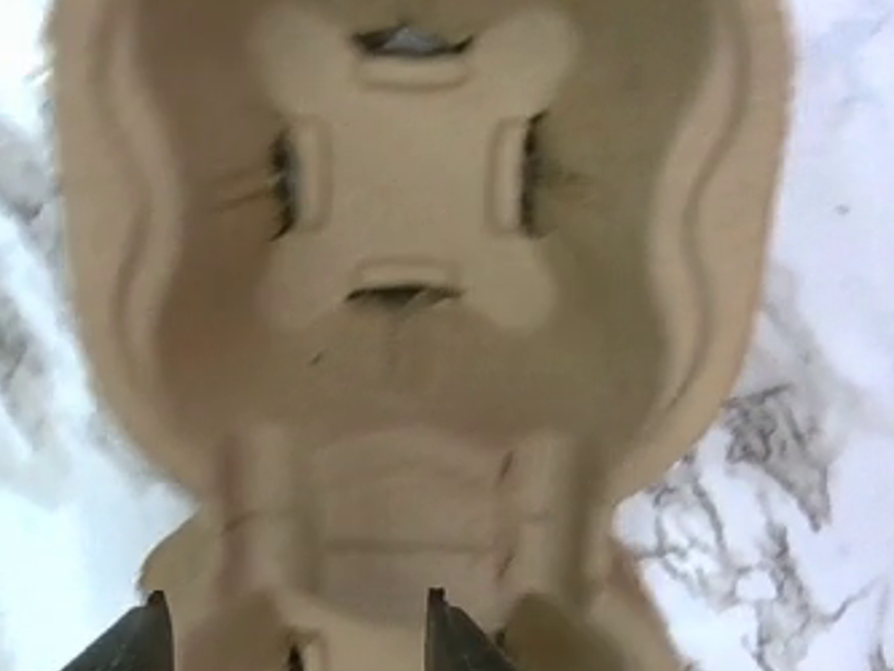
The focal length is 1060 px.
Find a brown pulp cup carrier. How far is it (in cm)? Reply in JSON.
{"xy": [414, 191], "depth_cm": 19.4}
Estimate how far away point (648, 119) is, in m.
0.160
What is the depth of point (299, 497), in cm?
17.9
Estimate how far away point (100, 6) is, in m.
0.145
